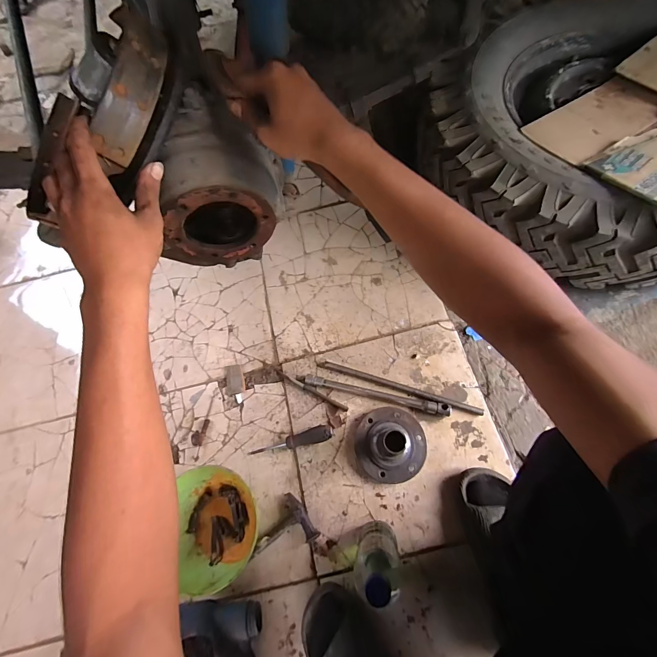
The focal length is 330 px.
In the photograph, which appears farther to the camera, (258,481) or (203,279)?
(203,279)

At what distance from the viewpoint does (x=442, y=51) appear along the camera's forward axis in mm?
505

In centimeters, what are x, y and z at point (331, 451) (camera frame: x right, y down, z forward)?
(0.6, 24.0, 65.2)

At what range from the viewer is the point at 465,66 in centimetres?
70.0

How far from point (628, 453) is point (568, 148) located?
64.5 centimetres

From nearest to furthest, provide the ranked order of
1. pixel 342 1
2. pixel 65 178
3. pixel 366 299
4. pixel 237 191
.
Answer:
pixel 65 178, pixel 237 191, pixel 366 299, pixel 342 1

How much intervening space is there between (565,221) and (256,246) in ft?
1.758

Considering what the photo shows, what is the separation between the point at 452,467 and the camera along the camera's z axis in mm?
615

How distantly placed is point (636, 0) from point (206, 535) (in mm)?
1446

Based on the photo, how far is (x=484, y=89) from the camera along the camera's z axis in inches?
26.04

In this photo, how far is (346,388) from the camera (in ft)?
2.241

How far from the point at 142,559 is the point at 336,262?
0.659m

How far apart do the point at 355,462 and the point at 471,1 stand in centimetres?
76.3

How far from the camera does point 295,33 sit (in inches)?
38.87

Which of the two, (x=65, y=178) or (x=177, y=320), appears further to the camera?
(x=177, y=320)

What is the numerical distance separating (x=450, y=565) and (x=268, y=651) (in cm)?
33.0

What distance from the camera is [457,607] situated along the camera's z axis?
55.0cm

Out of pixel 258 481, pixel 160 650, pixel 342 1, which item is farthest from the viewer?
pixel 342 1

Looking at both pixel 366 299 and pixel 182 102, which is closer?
pixel 182 102

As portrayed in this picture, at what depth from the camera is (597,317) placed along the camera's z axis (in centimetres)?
67.3

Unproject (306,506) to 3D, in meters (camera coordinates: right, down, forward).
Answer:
(-0.042, 0.331, 0.625)

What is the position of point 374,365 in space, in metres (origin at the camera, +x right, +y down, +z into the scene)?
(0.098, 0.077, 0.698)

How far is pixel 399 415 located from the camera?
2.116ft
